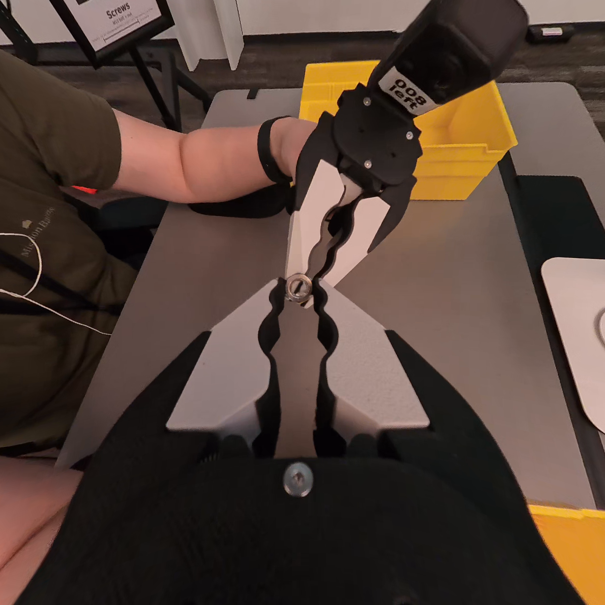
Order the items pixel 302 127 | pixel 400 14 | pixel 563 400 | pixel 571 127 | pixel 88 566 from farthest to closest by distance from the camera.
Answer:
1. pixel 400 14
2. pixel 571 127
3. pixel 563 400
4. pixel 302 127
5. pixel 88 566

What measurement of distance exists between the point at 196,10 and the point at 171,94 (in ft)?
4.184

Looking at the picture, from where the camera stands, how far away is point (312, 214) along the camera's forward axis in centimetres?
18.2

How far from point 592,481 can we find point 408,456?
0.365m

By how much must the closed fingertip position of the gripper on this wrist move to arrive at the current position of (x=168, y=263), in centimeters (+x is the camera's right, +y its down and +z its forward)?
(-21.2, -4.9, 25.2)

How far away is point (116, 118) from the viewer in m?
0.319

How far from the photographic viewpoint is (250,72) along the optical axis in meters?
2.011

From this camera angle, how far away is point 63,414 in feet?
1.250

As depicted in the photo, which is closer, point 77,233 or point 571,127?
point 77,233

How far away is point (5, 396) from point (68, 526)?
376 mm

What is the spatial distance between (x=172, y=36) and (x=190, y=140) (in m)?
2.787

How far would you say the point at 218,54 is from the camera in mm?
2080

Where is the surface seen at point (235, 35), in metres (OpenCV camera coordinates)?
(-0.532, -2.126, 2.018)

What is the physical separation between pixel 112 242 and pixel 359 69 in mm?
654

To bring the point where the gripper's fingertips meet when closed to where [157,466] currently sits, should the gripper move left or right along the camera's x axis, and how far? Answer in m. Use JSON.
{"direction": "left", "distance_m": 0.030}

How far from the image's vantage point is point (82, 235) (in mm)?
367

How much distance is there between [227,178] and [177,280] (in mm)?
169

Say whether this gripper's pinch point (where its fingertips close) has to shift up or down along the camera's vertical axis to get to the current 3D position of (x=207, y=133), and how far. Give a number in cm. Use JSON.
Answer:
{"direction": "up", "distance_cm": 22.2}

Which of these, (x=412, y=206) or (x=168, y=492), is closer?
(x=168, y=492)

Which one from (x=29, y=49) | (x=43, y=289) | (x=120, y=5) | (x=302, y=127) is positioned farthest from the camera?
(x=29, y=49)

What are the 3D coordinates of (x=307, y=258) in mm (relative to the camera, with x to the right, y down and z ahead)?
(3, -32, 183)

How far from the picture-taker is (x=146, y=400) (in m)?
0.070

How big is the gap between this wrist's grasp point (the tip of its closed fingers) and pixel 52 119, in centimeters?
34.8

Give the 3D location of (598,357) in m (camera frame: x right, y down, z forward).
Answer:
(0.349, 0.064, 0.299)

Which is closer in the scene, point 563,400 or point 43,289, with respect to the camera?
point 563,400

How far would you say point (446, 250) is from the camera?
37.7cm

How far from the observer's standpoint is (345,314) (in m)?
0.104
